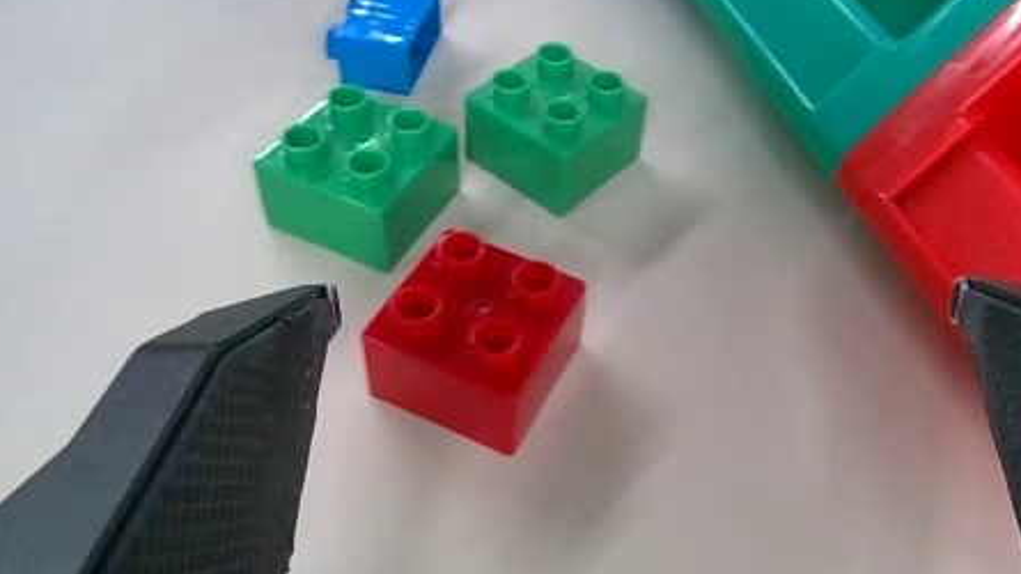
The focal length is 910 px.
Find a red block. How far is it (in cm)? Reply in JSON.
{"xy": [471, 343], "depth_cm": 15.9}
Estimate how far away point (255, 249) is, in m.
0.203
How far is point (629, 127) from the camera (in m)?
0.221
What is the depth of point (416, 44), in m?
0.239
